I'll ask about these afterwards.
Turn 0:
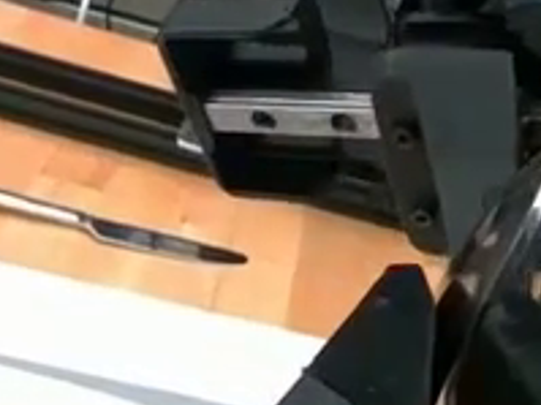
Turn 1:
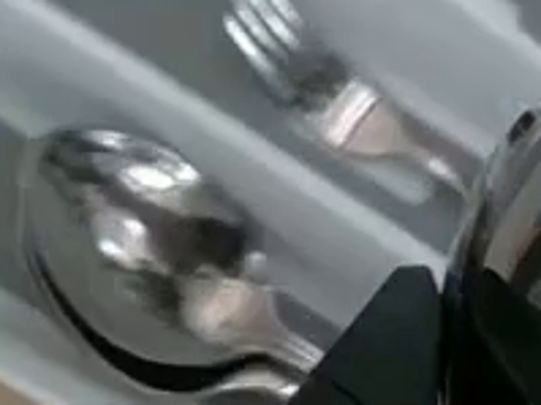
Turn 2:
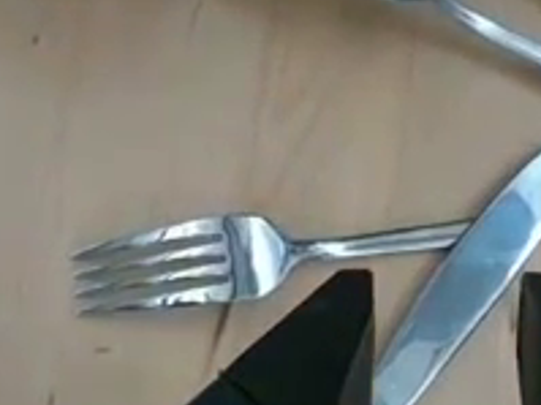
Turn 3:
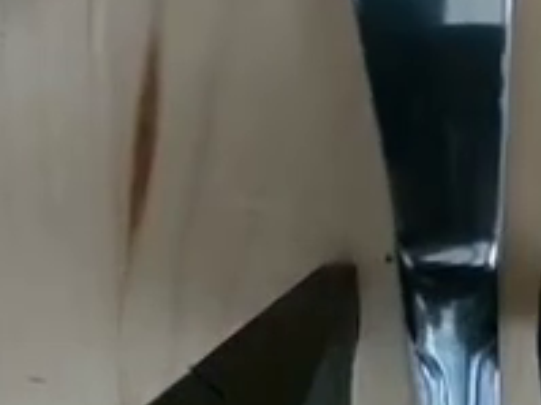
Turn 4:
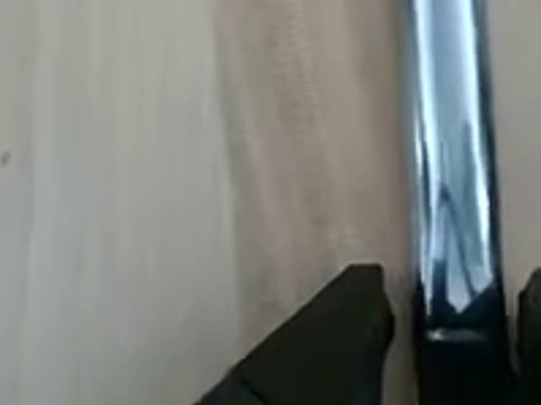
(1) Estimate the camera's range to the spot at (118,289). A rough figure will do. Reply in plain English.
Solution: Measured from the camera, the spot at (118,289) is 4 inches away.
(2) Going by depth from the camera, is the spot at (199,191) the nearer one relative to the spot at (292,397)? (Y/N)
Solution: N
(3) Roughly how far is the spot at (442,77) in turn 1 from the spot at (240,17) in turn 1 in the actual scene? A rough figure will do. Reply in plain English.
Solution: The distance from the spot at (442,77) in turn 1 to the spot at (240,17) in turn 1 is 2 inches.
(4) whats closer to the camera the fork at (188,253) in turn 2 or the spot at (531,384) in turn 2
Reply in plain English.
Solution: Of the fork at (188,253) in turn 2 and the spot at (531,384) in turn 2, nearest the camera position is the spot at (531,384) in turn 2.
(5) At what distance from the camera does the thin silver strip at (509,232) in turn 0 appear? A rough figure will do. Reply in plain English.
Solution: The thin silver strip at (509,232) in turn 0 has a depth from the camera of 4 inches.
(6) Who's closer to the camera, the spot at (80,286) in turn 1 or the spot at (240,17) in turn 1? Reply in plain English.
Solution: Checking the spot at (80,286) in turn 1 against the spot at (240,17) in turn 1, the one with less depth is the spot at (80,286) in turn 1.
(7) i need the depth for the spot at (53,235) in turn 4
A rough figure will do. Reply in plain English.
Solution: The spot at (53,235) in turn 4 appears at a camera distance of 4 inches.
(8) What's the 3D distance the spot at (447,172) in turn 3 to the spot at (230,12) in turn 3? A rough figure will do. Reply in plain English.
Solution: The segment joining the spot at (447,172) in turn 3 and the spot at (230,12) in turn 3 has a length of 1 inch.
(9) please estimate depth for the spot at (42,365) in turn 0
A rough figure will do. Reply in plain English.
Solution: The spot at (42,365) in turn 0 lies at roughly 18 inches from the camera.
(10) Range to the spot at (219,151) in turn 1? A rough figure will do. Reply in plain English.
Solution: The range from the camera to the spot at (219,151) in turn 1 is 7 inches.
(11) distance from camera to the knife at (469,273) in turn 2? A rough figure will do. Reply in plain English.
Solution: The knife at (469,273) in turn 2 sits 10 inches from the camera.
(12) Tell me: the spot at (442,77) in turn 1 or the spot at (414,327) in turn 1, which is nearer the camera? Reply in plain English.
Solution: Depth-wise, of the spot at (442,77) in turn 1 and the spot at (414,327) in turn 1, the nearer is the spot at (414,327) in turn 1.
